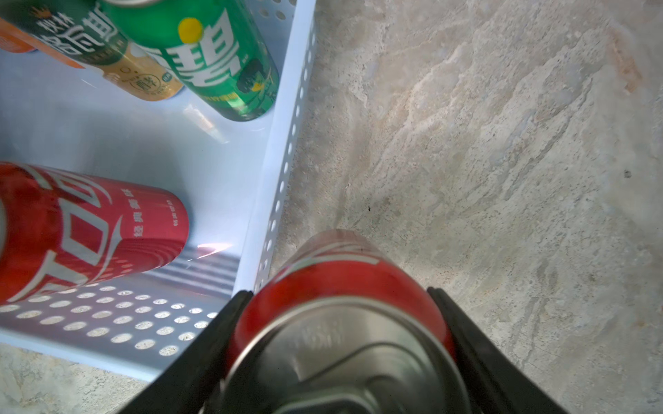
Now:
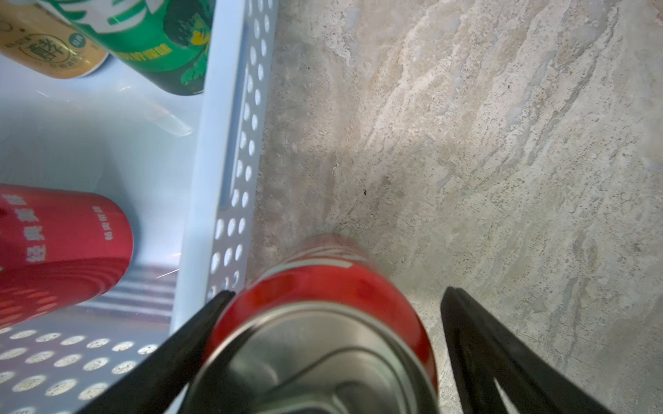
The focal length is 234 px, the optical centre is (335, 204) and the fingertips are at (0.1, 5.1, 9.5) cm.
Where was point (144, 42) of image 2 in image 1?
[222, 91]
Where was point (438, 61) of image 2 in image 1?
[437, 110]
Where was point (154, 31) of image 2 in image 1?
[230, 85]
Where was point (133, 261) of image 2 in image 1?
[186, 244]
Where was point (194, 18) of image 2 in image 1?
[256, 75]
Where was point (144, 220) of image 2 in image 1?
[197, 214]
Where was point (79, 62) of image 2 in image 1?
[165, 91]
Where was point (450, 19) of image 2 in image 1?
[450, 76]
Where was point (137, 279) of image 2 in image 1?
[187, 258]
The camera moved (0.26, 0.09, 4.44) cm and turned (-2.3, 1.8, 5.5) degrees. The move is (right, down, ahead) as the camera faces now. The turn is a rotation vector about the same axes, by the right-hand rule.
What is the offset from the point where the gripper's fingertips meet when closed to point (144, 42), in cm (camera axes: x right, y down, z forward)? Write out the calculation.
Match in image 1: (222, 91)
Lens distortion: small
Without the rotation = (222, 91) rotated by (2.3, -1.8, -5.5) degrees = (199, 89)
Shift in x = 199 - 144 = 55 px
Pixels from centre = 199 - 335 = -136 px
Depth = (focal length · move right - pixels from centre · move ahead) / shift = (234 · 0.26 - (-136) · 4.44) / 55 = (60.84 - (-603.84)) / 55 = 664.68 / 55 = 12.1 cm
Right of the camera ≈ -10.0 cm
Down from the camera ≈ -7.9 cm
From the fingertips = (right, down, depth) - fingertips = (-10.0, -7.9, 12.1) - (0.1, 5.1, 9.5) = (-10.1, -13.0, 2.6) cm
Would the fingertips close on that exact spot? no
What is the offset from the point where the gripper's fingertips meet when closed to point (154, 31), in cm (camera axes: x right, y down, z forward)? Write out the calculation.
Match in image 1: (230, 85)
Lens distortion: small
Without the rotation = (230, 85) rotated by (2.3, -1.8, -5.5) degrees = (207, 82)
Shift in x = 207 - 154 = 53 px
Pixels from centre = 207 - 335 = -128 px
Depth = (focal length · move right - pixels from centre · move ahead) / shift = (234 · 0.26 - (-128) · 4.44) / 53 = (60.84 - (-568.32)) / 53 = 629.16 / 53 = 11.9 cm
Right of the camera ≈ -9.3 cm
Down from the camera ≈ -8.3 cm
From the fingertips = (right, down, depth) - fingertips = (-9.3, -8.3, 11.9) - (0.1, 5.1, 9.5) = (-9.4, -13.4, 2.4) cm
Would the fingertips close on that exact spot? no
